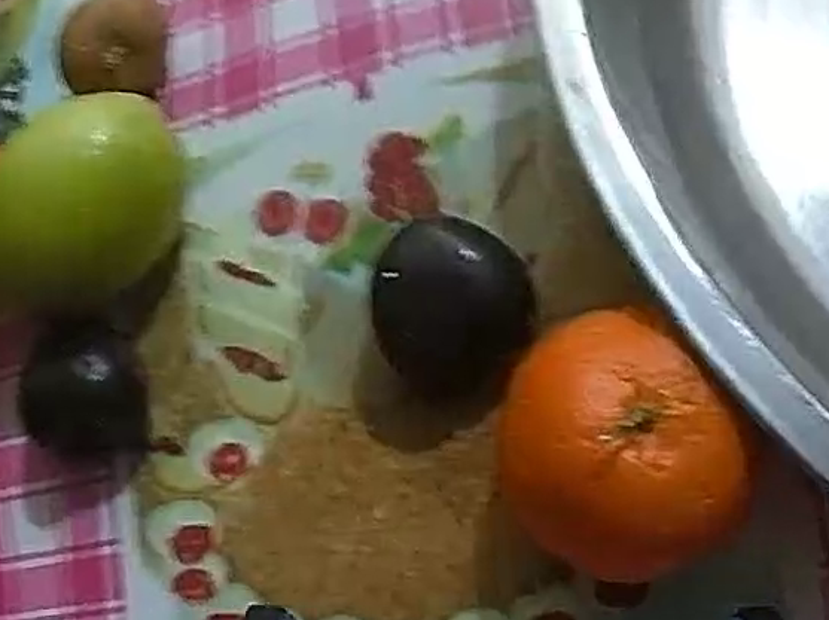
**Question:** Is the horizontal gap from the orange at column 628, row 443 to the left edge bigger than half the image width? Answer in JSON.
**Answer:** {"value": "yes"}

**Question:** A hand reaching in from which edge of the photo is more likely to knock the orange at column 628, row 443, left or right? Answer in JSON.
**Answer:** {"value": "right"}

